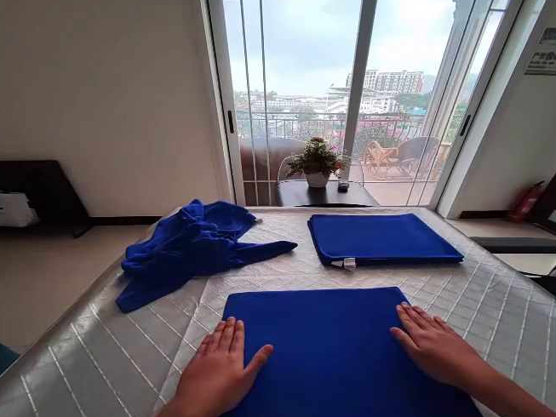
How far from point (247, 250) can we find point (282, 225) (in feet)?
0.653

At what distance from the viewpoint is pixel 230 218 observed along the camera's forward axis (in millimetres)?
833

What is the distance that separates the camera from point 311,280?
549mm

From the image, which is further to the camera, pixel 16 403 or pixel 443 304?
pixel 443 304

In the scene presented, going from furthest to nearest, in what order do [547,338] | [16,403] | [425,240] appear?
[425,240], [547,338], [16,403]

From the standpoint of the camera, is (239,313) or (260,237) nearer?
(239,313)

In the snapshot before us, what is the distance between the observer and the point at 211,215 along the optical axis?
841 mm

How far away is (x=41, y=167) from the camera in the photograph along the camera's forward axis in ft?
6.639

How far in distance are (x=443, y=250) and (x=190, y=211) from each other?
0.711 meters

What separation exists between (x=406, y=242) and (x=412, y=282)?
0.158 meters

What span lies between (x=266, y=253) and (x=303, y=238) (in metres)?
0.129

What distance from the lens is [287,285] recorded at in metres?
0.536

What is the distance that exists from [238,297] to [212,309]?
2.08 inches

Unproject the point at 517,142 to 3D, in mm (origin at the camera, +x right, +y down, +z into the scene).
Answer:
(1709, -626, 1871)

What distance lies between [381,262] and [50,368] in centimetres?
63.5

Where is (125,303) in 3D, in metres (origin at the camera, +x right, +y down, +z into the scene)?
(-0.282, 0.236, 0.504)

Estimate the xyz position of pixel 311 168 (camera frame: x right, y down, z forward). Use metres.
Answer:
(0.140, -0.215, 1.151)

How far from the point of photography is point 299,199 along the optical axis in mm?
1259

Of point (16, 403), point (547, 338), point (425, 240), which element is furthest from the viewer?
point (425, 240)

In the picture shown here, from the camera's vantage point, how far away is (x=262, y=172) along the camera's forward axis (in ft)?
7.295

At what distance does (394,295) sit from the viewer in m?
0.485

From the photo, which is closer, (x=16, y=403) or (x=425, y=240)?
(x=16, y=403)

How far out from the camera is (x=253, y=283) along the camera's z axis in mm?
544
